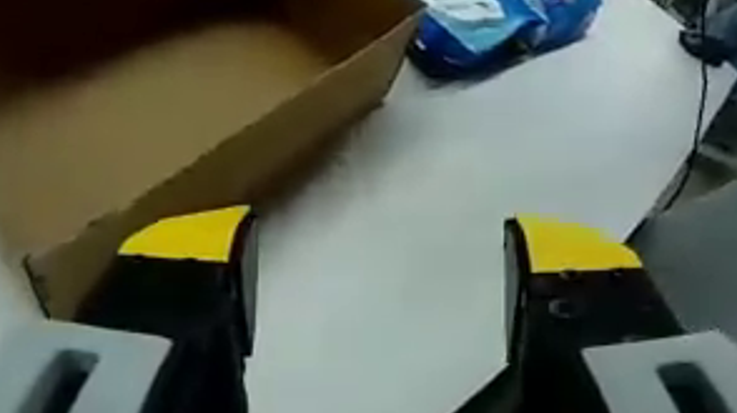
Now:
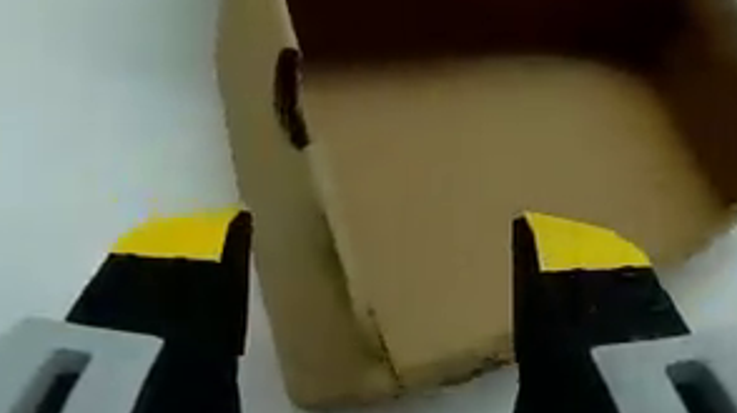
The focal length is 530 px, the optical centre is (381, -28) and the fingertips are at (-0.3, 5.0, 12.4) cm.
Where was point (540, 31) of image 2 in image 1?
[161, 16]
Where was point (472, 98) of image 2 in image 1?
[118, 86]
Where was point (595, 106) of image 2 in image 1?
[226, 58]
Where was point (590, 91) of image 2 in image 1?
[220, 48]
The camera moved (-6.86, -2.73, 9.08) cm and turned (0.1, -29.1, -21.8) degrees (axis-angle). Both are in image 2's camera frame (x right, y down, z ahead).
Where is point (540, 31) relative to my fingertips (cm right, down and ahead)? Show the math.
Same point in image 1: (161, 16)
Lens distortion: too large to triangulate
Depth ≈ 30.3 cm
Right of the camera ≈ 9.4 cm
Down from the camera ≈ 3.5 cm
Offset = (right, down, depth) - fingertips = (9.4, 3.5, 30.3) - (-0.3, 5.0, 12.4) = (9.7, -1.5, 17.9) cm
Would closing now pinch that exact spot? no
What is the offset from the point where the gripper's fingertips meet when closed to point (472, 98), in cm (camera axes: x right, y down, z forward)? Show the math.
Same point in image 1: (118, 86)
Lens distortion: too large to triangulate
Depth ≈ 26.2 cm
Right of the camera ≈ 4.6 cm
Down from the camera ≈ 6.4 cm
Offset = (right, down, depth) - fingertips = (4.6, 6.4, 26.2) - (-0.3, 5.0, 12.4) = (4.9, 1.4, 13.8) cm
Would closing now pinch that exact spot? no
